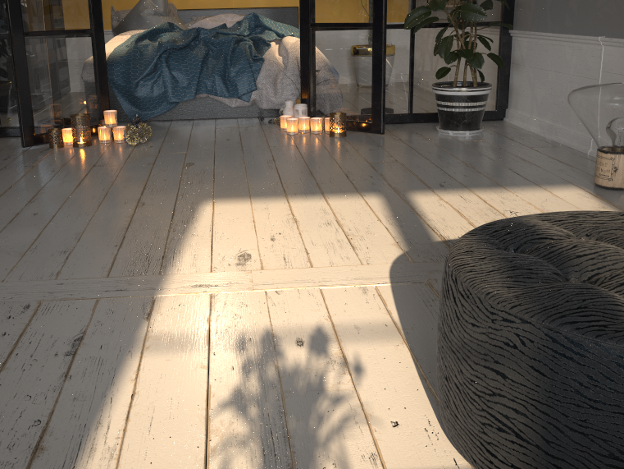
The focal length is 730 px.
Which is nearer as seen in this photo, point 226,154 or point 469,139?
point 226,154

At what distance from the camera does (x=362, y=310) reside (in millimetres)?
1946

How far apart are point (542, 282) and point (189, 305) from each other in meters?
1.05

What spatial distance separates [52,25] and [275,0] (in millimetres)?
3312

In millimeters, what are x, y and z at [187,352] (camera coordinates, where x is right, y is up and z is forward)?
(-295, -279, 1714)

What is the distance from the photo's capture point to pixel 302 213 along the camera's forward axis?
9.30 feet

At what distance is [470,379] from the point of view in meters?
1.22

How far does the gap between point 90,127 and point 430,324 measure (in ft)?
10.8

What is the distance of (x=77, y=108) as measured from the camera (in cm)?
443

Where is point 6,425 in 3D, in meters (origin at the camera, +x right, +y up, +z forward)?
(-0.60, -0.38, 1.42)

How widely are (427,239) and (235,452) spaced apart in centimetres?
135

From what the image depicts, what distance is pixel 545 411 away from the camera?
1.09m

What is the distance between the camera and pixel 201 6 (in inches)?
276

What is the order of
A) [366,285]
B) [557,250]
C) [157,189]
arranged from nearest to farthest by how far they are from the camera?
[557,250]
[366,285]
[157,189]

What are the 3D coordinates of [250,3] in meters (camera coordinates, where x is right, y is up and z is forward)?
(-0.61, 2.28, 7.06)

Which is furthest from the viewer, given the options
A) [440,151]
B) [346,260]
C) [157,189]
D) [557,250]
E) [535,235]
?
[440,151]

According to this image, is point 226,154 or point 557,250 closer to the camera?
point 557,250

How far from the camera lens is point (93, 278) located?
7.11 ft

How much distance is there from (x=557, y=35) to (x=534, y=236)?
3058 mm

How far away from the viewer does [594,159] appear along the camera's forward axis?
12.3 ft

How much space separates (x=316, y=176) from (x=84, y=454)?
2.27 m

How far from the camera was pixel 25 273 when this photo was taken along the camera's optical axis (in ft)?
7.27

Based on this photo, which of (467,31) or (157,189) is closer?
(157,189)
